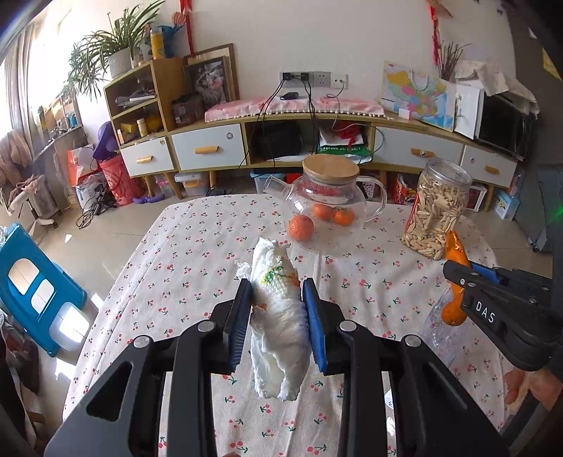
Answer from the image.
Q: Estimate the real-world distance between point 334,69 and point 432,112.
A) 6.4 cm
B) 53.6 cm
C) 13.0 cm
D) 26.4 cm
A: B
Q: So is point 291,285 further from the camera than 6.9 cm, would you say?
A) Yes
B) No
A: A
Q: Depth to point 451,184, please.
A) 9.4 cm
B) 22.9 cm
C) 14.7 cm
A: B
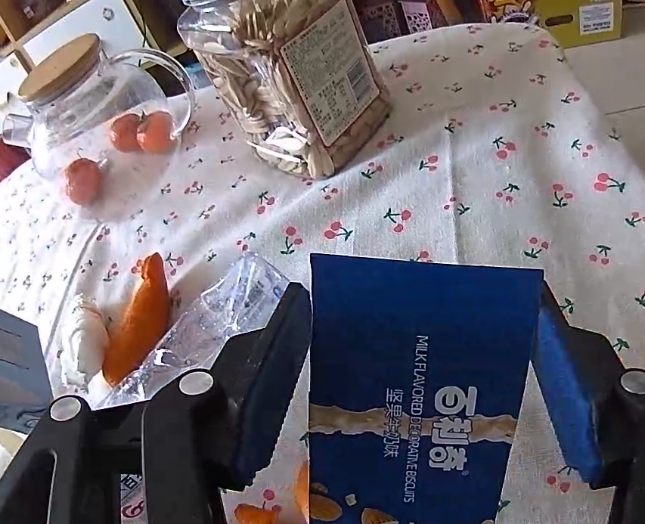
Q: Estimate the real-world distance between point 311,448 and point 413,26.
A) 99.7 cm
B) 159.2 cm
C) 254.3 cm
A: A
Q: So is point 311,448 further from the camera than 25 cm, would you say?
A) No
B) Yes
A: A
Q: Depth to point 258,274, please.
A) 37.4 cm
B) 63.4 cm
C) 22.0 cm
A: C
